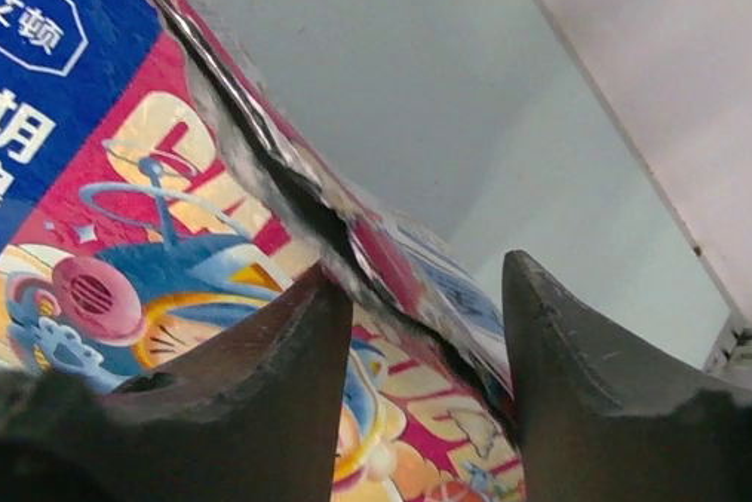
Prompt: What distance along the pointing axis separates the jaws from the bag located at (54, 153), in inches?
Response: 0.8 in ahead.

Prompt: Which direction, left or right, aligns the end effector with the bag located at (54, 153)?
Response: My answer: left.

